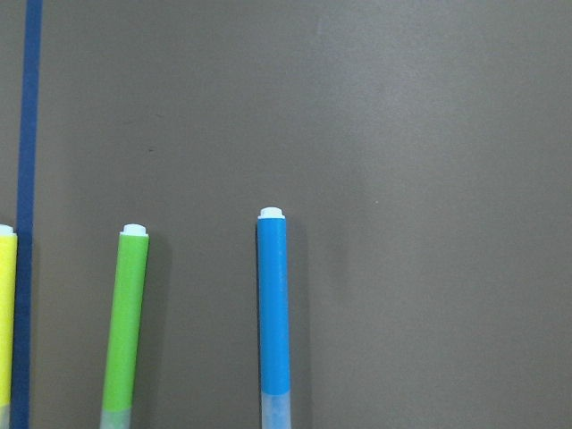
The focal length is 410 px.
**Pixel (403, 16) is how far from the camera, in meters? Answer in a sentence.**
In camera coordinates, pixel (403, 16) has a depth of 0.23 meters.

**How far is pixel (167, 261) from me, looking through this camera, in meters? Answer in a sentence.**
The estimated depth of pixel (167, 261) from the camera is 0.22 meters.

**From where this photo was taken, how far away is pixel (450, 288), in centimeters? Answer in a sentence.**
The depth of pixel (450, 288) is 22 centimeters.

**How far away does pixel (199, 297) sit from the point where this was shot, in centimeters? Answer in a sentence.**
Measured from the camera, pixel (199, 297) is 22 centimeters away.

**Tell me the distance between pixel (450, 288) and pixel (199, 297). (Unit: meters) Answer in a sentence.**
Taking depth into account, pixel (450, 288) and pixel (199, 297) are 0.13 meters apart.

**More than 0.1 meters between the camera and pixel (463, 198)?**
yes

